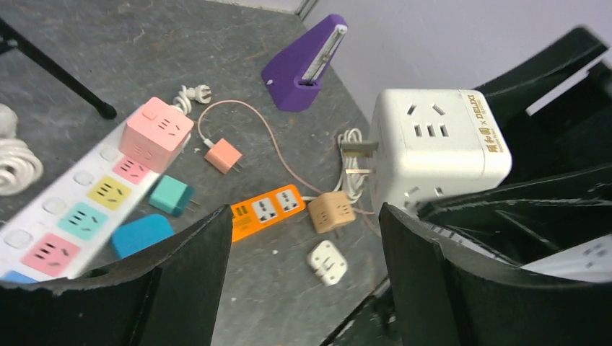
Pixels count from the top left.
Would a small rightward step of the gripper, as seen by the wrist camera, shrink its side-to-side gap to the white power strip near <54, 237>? no
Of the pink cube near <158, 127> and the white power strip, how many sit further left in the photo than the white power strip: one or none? none
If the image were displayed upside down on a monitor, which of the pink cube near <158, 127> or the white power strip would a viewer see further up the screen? the white power strip
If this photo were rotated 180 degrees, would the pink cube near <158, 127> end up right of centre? yes
